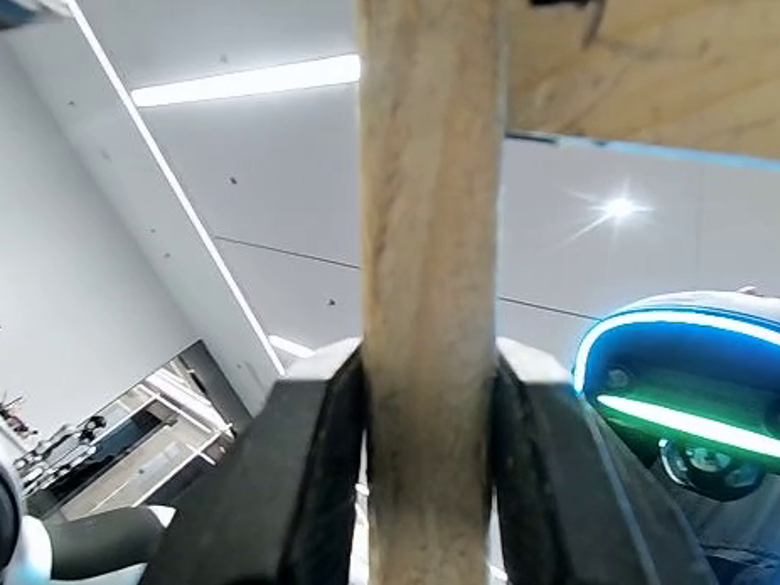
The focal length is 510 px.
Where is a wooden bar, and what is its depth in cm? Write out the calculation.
Position in the image: (433, 201)
Endpoints: (363, 266), (494, 266)
Apparent size = 494 - 363 = 131 px
Physical size ≈ 2.1 cm
Distance = focal length × physical size / apparent size = 510 × 2.1 / 131 = 8.2 cm
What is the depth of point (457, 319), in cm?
8.2
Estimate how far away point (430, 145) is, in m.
0.077
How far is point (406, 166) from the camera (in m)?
0.078
